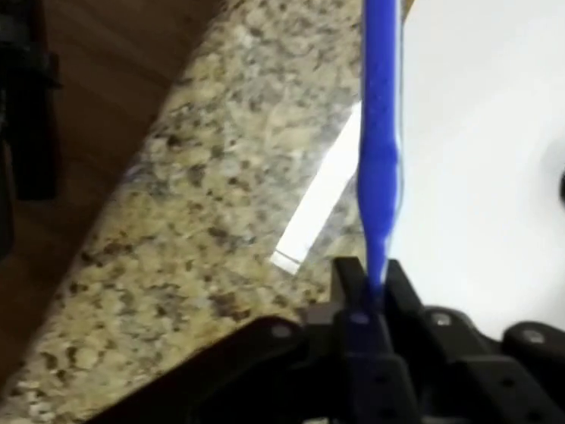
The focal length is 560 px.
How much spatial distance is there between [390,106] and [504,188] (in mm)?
406

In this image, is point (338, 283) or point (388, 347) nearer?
point (388, 347)

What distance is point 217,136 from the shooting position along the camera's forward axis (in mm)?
325

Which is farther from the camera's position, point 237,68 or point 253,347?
point 237,68

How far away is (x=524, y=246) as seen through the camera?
544 millimetres

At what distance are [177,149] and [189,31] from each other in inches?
34.48

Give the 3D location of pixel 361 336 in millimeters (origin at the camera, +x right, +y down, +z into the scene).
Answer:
(17, 27, 120)

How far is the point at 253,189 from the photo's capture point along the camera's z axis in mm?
334

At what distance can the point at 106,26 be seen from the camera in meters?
1.082

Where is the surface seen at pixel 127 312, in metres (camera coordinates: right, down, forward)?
(-0.092, 0.060, 0.326)

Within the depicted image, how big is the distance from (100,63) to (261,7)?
857 mm

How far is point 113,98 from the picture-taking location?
3.615ft

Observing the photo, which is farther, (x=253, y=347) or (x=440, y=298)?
(x=440, y=298)

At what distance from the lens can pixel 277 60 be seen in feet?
1.073

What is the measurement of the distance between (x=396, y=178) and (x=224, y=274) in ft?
0.685

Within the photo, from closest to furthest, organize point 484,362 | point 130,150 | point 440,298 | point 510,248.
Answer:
point 484,362, point 440,298, point 510,248, point 130,150

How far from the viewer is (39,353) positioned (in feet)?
1.043

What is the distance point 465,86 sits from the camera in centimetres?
43.4

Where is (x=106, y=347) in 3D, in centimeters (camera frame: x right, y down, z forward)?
(-10.4, 8.1, 32.5)

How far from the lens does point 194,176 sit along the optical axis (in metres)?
0.325

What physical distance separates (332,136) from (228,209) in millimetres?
78

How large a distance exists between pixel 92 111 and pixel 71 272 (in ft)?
2.778

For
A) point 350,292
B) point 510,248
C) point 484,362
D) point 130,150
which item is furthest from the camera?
point 130,150
